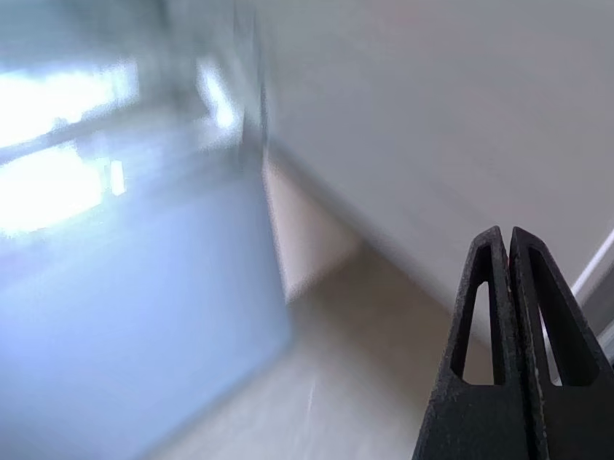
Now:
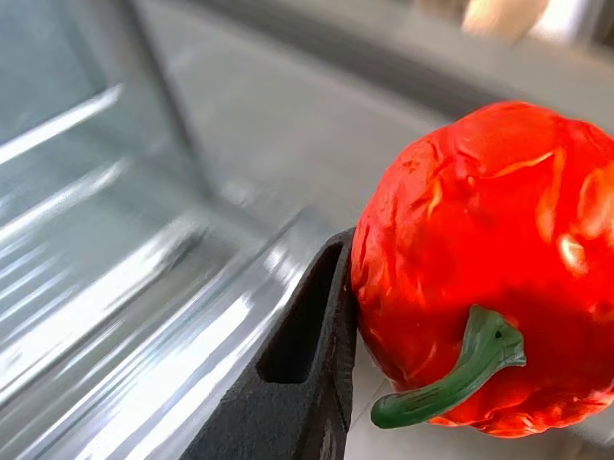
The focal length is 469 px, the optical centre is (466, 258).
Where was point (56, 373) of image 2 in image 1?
out of view
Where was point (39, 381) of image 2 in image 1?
out of view
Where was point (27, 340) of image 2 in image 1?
out of view
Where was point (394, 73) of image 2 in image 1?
out of view
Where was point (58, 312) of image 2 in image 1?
out of view
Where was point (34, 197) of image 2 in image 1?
out of view
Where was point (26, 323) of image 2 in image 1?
out of view
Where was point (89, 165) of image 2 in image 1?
out of view
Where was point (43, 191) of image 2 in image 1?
out of view
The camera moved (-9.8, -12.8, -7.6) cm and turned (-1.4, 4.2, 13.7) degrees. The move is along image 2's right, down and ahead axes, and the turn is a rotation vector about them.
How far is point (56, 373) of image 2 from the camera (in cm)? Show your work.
Same point in image 1: out of view, so can't triangulate
Estimated depth: about 49.7 cm
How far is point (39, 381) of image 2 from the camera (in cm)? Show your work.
Same point in image 1: out of view, so can't triangulate
Estimated depth: about 48.8 cm
